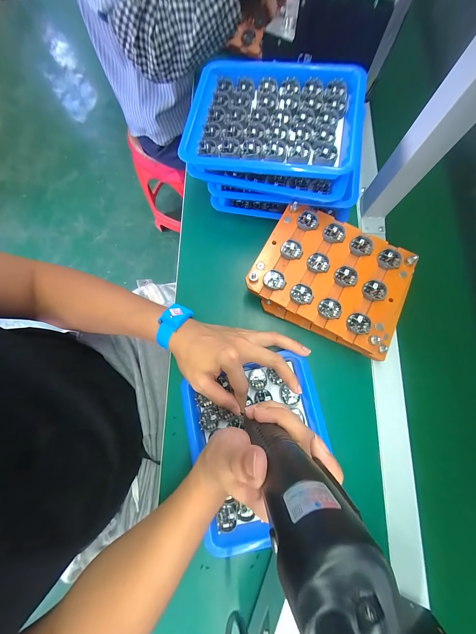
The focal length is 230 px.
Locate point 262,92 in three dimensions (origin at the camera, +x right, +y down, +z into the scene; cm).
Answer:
(3.3, -29.7, 30.0)

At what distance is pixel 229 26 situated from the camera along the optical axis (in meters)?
0.376

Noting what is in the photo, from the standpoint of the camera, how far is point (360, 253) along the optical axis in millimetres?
302

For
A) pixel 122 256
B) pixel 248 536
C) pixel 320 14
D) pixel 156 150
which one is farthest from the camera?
pixel 122 256

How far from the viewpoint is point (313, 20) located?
31.5 cm

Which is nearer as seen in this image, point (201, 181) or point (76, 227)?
point (201, 181)

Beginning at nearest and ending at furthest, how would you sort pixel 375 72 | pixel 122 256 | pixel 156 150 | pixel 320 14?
pixel 320 14 → pixel 375 72 → pixel 156 150 → pixel 122 256

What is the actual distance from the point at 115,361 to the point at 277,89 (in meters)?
0.488

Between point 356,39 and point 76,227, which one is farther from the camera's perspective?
point 76,227

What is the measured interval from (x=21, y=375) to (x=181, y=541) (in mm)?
226

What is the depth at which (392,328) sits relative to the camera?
1.008 feet

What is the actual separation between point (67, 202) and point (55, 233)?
201mm

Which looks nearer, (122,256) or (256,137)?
(256,137)

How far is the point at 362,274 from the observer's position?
0.973ft

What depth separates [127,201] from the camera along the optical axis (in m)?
1.327

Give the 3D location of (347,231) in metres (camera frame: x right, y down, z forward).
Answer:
(0.148, -0.116, 0.307)

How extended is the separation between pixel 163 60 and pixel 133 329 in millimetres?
472

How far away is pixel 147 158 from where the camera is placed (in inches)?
31.67

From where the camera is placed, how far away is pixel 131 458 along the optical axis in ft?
1.219

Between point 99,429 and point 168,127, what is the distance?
0.726 m

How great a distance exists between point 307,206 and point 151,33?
39.9 centimetres

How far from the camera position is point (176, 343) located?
0.285 metres

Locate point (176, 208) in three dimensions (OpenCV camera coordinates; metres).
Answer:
(-0.383, -0.674, 1.410)
